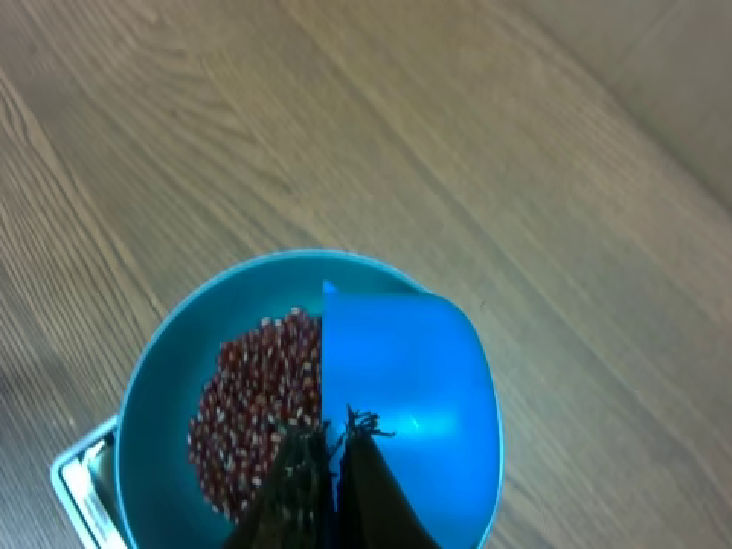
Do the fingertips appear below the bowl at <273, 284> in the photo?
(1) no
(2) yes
(2) yes
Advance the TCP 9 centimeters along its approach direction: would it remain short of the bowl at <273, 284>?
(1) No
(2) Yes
(2) Yes
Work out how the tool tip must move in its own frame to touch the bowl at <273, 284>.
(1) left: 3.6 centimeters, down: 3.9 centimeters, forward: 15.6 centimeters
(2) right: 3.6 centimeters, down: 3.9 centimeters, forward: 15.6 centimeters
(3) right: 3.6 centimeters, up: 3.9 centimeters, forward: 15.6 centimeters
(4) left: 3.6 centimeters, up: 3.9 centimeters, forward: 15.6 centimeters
(1) left: 3.6 centimeters, down: 3.9 centimeters, forward: 15.6 centimeters
